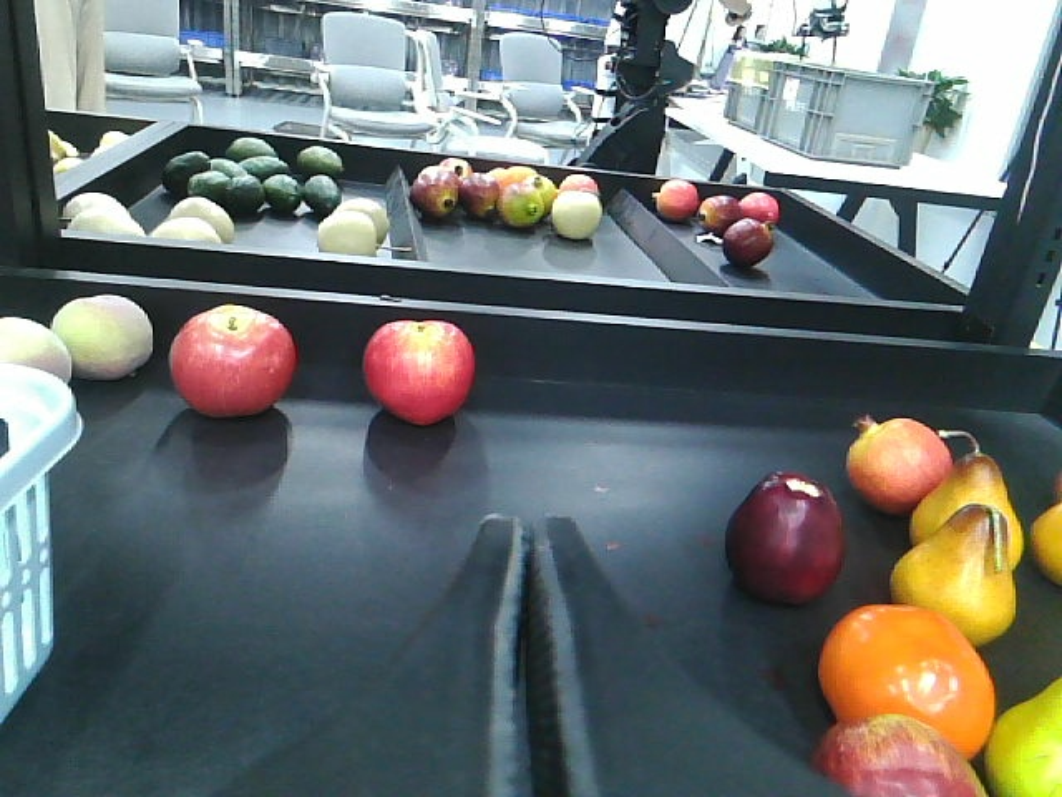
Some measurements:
### Grasp planning: width of the dark red apple seen at x=787, y=535? Answer "None" if you can't see it.
0.075 metres wide.

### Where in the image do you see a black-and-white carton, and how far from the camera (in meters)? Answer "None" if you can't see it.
None

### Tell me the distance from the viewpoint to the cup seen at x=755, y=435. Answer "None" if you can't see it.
None

